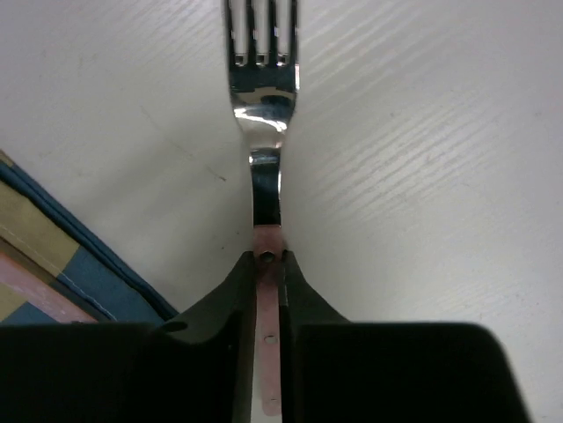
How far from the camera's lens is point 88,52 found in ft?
0.38

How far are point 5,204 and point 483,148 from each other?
18.7cm

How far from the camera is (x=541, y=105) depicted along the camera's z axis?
12.9 cm

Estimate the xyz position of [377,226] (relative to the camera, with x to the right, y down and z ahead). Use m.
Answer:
(0.040, 0.005, 0.146)

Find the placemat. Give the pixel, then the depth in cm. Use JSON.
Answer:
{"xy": [80, 264], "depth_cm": 14.5}

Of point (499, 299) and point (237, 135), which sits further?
point (499, 299)

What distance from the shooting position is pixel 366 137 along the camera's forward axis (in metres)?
0.13

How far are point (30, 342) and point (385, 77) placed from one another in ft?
0.41

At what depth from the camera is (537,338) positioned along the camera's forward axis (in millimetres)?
179

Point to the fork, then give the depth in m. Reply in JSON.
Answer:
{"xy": [263, 115], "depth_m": 0.123}

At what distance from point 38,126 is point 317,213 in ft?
0.36

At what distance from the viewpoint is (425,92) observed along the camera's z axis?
0.12 metres

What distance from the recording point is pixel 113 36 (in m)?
0.11

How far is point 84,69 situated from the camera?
0.383 ft

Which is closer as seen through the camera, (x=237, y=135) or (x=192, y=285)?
(x=237, y=135)

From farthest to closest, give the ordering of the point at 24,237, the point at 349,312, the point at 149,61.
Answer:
the point at 349,312, the point at 24,237, the point at 149,61

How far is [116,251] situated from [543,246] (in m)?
0.19

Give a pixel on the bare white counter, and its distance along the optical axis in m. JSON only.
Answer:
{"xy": [439, 132], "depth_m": 0.132}

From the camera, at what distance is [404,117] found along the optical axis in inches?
5.05

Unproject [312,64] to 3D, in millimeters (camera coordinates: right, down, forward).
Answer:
(10, -51, 119)
